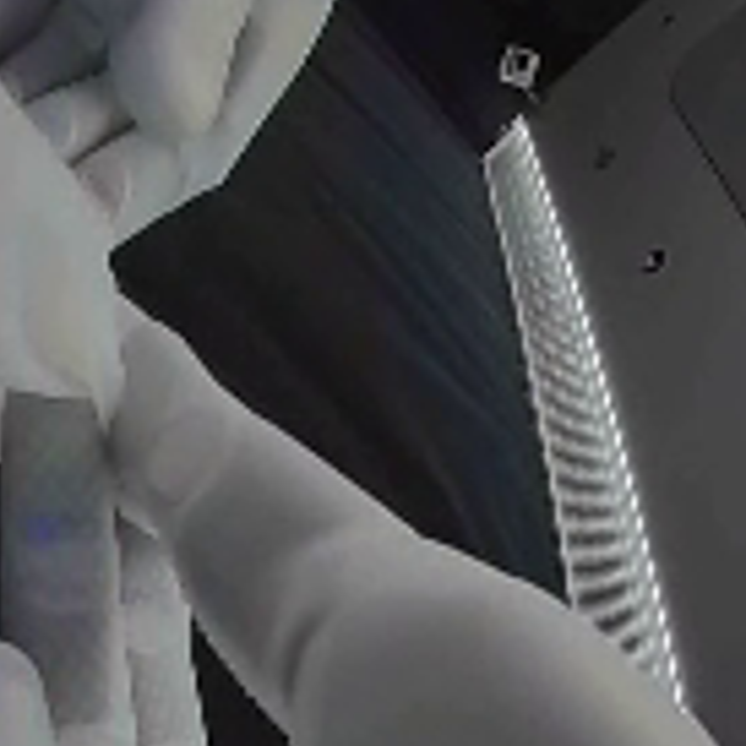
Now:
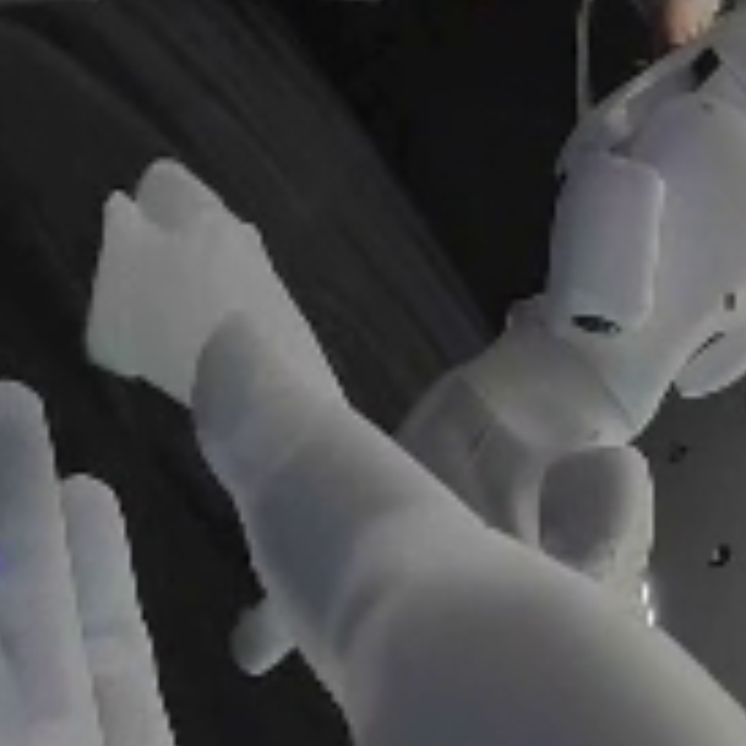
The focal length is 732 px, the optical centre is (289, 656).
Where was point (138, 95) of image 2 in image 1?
out of view
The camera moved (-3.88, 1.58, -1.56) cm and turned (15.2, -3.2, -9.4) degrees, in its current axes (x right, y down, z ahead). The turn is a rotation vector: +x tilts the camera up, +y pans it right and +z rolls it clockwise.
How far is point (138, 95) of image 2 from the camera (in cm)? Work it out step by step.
In image 1: out of view, so can't triangulate
Depth ≈ 122.0 cm
